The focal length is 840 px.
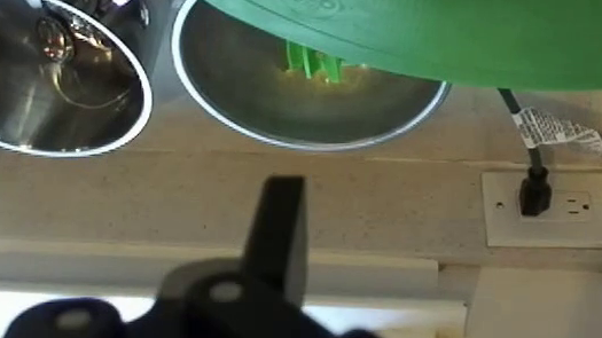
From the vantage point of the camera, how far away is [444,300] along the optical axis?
68.4 centimetres

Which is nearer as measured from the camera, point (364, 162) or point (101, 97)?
point (101, 97)

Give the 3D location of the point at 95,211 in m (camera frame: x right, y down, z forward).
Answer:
(-0.179, 0.036, 0.761)

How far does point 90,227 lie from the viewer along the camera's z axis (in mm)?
751

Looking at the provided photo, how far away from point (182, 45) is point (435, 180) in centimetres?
28.0

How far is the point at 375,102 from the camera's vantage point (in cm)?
66.2

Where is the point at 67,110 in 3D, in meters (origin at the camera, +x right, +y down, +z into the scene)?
(-0.182, -0.047, 0.673)

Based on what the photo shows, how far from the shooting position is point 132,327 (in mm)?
117

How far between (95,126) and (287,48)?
159 millimetres

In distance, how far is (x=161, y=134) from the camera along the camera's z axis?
779 millimetres

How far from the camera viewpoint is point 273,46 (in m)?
0.672

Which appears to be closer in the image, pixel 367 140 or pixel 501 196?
pixel 367 140

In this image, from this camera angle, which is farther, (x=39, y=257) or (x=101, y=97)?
(x=39, y=257)

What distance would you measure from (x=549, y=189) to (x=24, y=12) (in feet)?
1.502

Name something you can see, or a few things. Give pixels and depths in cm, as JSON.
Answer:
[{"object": "metal bowl", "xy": [307, 100], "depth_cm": 67.4}]

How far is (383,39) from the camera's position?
12.92 inches

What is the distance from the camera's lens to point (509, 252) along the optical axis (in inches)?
28.14

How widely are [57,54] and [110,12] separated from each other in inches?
5.86
